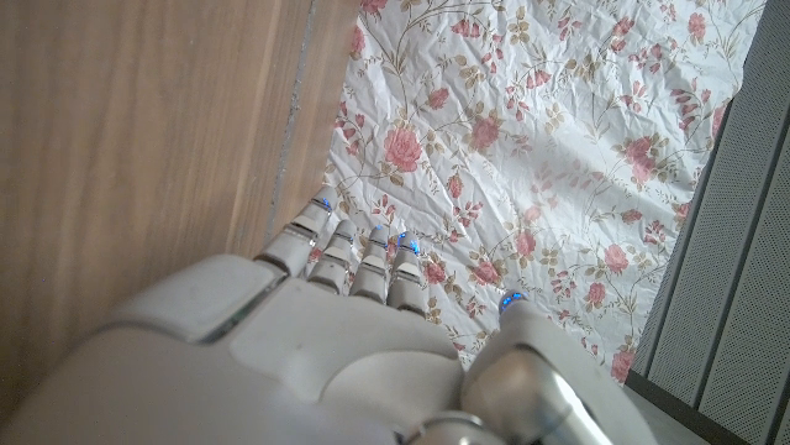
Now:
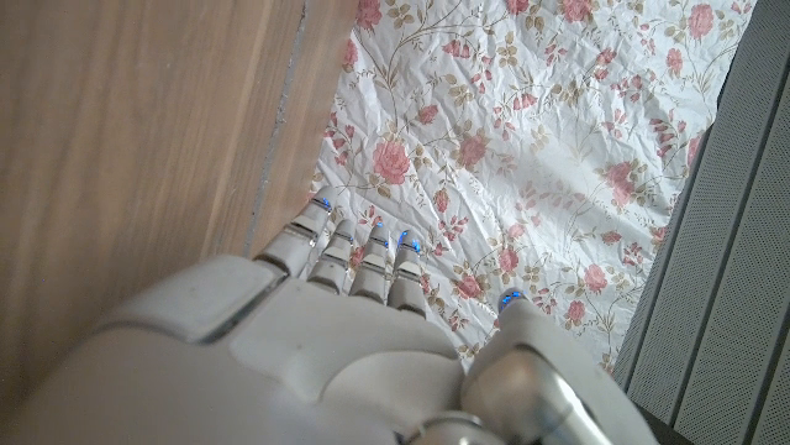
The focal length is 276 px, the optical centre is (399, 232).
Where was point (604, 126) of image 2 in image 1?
[622, 100]
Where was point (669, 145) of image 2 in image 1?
[692, 116]
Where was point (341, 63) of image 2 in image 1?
[348, 51]
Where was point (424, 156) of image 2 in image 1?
[435, 141]
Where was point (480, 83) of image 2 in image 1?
[491, 62]
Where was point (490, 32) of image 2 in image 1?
[500, 9]
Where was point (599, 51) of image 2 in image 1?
[615, 21]
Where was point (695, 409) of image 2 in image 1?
[721, 390]
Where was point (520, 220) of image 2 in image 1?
[536, 203]
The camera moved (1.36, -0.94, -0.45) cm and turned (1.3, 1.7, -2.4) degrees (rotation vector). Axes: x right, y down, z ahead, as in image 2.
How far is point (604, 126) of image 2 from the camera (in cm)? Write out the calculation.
In image 1: (622, 100)
Lens distortion: small, but non-square pixels can throw off triangulation
Depth by eye ≈ 60.4 cm
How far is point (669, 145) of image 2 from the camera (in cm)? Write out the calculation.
In image 1: (692, 116)
Lens distortion: small, but non-square pixels can throw off triangulation
Depth by eye ≈ 61.7 cm
